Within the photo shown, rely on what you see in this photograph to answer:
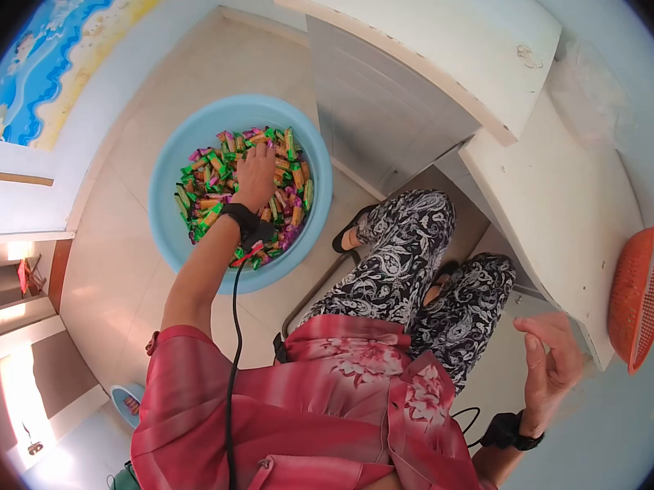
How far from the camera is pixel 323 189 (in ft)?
1.643

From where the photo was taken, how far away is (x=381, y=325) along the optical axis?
0.425m

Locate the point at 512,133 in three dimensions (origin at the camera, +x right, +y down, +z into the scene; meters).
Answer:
(0.180, -0.112, 0.179)

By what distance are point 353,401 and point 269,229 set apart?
1.039ft

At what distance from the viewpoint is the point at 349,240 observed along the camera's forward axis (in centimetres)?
82.9

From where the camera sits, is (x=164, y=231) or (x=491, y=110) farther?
(x=164, y=231)

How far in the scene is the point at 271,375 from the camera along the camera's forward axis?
0.260 m

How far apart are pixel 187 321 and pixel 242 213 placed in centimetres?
21.0

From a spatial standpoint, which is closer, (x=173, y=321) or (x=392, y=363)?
(x=173, y=321)

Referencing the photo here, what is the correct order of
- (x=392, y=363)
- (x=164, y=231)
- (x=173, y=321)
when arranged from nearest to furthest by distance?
(x=173, y=321) → (x=392, y=363) → (x=164, y=231)

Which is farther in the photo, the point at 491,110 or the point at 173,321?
the point at 173,321

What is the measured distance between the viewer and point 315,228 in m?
0.503

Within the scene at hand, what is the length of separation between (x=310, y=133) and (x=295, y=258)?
0.264 metres

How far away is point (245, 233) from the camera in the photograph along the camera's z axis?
0.418 m

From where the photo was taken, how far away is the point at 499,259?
0.488 meters

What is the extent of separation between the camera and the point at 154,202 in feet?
1.669

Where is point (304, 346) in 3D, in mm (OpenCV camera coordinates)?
(-41, 180, 421)

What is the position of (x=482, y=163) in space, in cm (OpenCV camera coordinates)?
(20.6, -11.1, 27.6)

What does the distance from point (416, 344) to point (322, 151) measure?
45.2cm

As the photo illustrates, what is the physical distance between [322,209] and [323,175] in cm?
7.1

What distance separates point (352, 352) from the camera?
15.48 inches

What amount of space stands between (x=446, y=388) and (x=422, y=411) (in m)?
0.218

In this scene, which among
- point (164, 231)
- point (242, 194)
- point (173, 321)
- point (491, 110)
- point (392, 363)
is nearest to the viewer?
point (491, 110)
